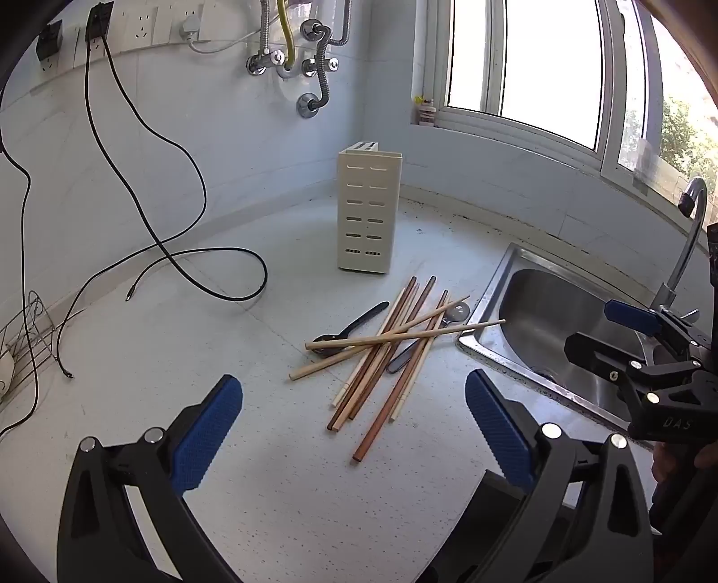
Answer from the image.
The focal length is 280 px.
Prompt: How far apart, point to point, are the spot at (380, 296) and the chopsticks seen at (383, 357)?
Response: 0.106 metres

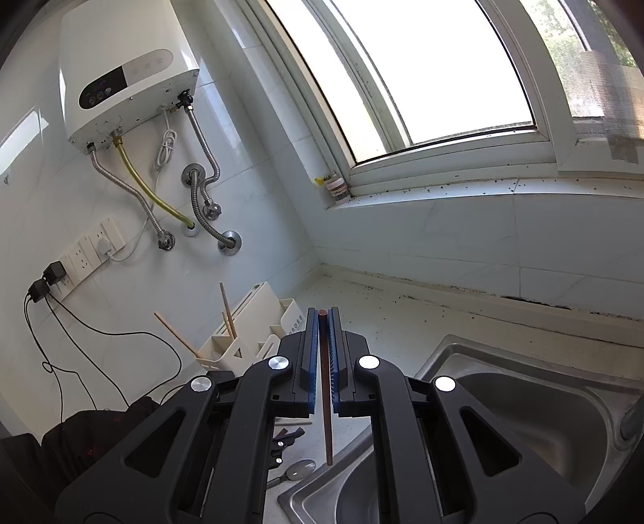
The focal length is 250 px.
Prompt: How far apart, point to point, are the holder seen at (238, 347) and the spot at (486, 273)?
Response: 0.407 metres

